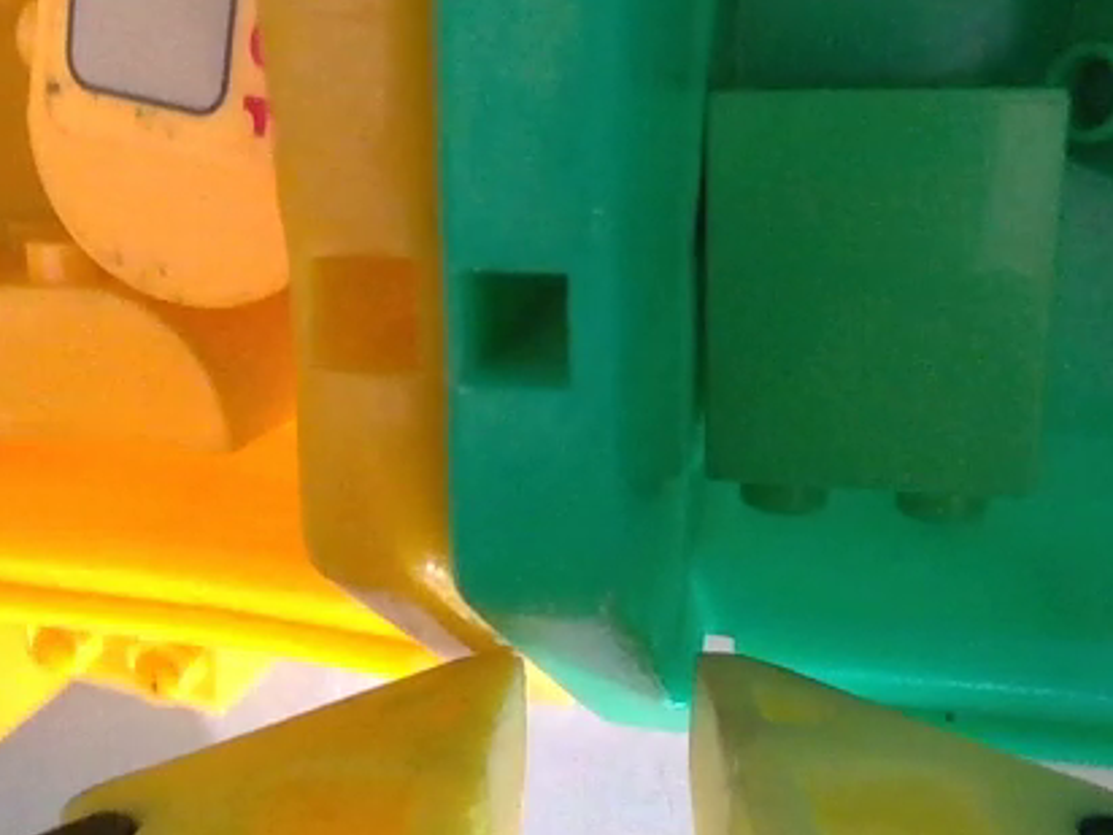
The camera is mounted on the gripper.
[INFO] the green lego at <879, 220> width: 0.027m
